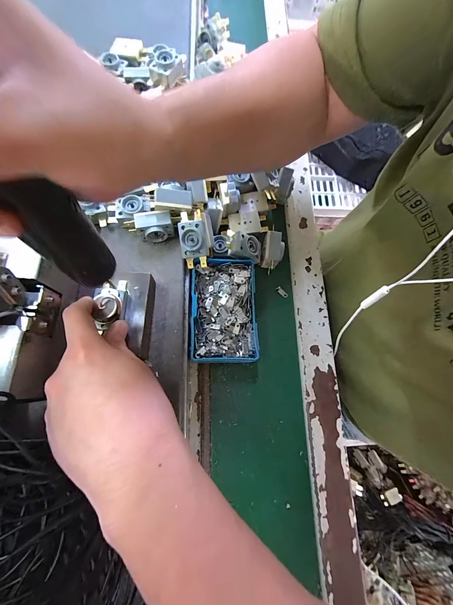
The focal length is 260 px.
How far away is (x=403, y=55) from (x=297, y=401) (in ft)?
0.995

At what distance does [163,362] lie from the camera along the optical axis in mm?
252

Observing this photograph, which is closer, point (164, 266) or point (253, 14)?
point (164, 266)

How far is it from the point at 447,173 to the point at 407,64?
8.4 cm

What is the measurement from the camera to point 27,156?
0.267 ft

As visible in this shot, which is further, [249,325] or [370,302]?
[249,325]

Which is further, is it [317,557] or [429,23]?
[317,557]

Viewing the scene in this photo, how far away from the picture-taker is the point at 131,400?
0.472ft

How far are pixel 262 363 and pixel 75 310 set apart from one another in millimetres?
194

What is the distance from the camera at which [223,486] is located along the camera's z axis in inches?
9.70

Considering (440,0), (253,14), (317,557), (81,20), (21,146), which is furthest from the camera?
(253,14)

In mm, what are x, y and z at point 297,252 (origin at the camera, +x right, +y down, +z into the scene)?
(90, -63, 332)

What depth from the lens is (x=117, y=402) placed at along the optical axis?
0.141 m

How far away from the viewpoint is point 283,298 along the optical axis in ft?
1.030

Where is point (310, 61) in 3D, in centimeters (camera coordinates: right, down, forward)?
(6.9, -19.7, 21.8)

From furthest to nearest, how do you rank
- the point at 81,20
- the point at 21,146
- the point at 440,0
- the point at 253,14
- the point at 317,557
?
1. the point at 253,14
2. the point at 81,20
3. the point at 317,557
4. the point at 440,0
5. the point at 21,146

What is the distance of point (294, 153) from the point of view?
0.847 ft

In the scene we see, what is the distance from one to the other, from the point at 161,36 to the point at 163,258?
372 mm

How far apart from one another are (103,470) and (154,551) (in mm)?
42

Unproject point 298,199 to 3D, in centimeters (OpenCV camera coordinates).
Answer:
(9.9, -14.1, 36.1)

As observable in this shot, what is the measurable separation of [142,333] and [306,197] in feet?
0.924

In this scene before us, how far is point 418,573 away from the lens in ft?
1.935

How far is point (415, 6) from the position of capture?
17.4cm
